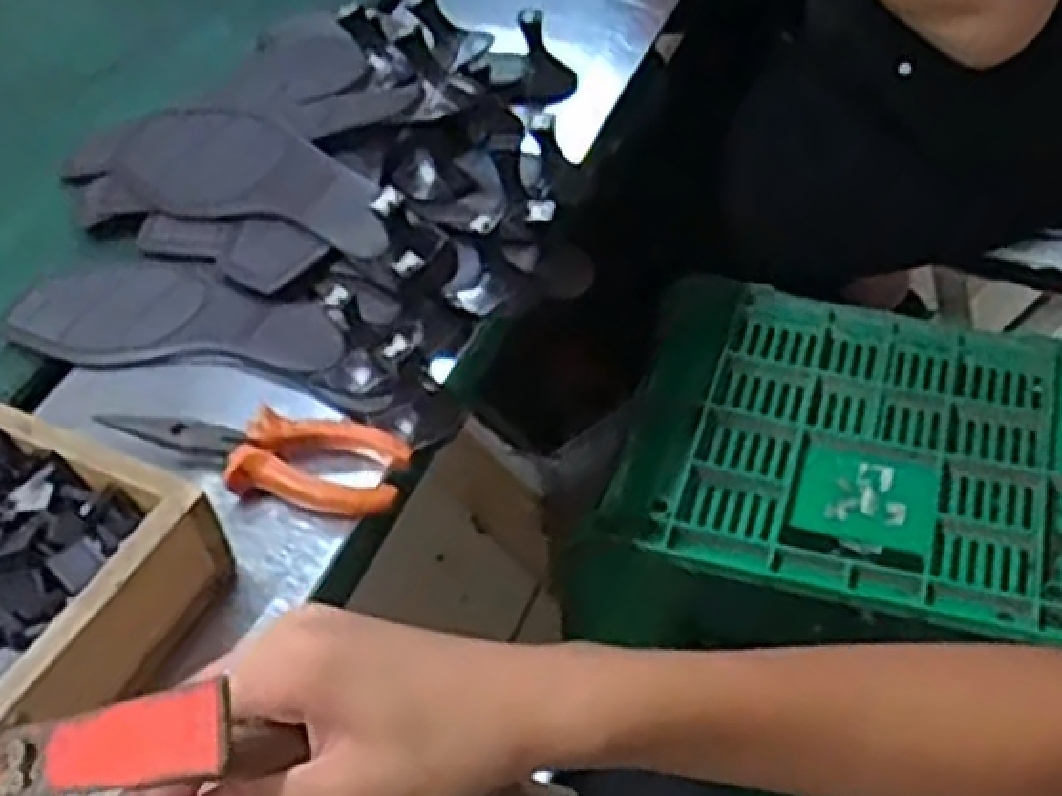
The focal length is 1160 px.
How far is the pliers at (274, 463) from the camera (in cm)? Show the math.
Edge pixels: (95, 418), (400, 491)
Actual size across the line of sight ≈ 16.0 cm
Size in pixels = sqrt((400 - 95)^2 + (491 - 418)^2) = 314 px
Depth = focal length * actual size / size in pixels = 1160 * 16.0 / 314 = 59.1 cm
